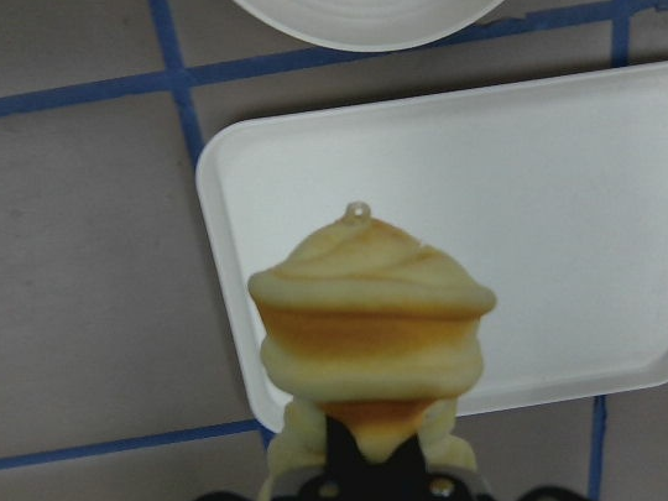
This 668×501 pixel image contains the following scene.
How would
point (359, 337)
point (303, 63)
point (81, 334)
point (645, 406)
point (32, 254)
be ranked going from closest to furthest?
point (359, 337)
point (303, 63)
point (32, 254)
point (81, 334)
point (645, 406)

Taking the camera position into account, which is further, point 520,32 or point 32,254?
point 32,254

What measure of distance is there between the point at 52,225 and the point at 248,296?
0.400 ft

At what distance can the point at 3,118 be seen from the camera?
30.5cm

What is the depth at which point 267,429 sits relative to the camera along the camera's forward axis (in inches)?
16.15

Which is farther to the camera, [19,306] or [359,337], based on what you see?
[19,306]

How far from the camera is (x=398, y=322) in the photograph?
13.5 cm

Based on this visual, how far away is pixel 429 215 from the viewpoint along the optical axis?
34.7 cm

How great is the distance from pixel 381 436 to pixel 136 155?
240mm

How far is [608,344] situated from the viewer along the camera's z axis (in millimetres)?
397

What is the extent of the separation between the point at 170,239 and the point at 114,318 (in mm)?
68

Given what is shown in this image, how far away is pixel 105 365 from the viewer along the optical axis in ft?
1.240

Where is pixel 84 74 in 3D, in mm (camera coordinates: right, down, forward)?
(-131, -93, 299)

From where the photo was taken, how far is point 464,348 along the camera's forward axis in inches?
5.58

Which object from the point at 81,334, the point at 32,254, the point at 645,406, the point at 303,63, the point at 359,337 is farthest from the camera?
the point at 645,406

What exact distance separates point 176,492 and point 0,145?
0.899ft

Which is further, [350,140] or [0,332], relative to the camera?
[0,332]

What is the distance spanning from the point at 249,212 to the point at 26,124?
129 mm

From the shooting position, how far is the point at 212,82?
1.002 feet

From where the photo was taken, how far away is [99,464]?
1.358 ft

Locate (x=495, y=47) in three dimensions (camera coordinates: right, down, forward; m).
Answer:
(0.087, -0.109, 0.308)

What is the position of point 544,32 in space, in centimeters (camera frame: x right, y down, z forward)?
(11.3, -11.7, 30.7)

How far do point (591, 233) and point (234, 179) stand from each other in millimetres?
221
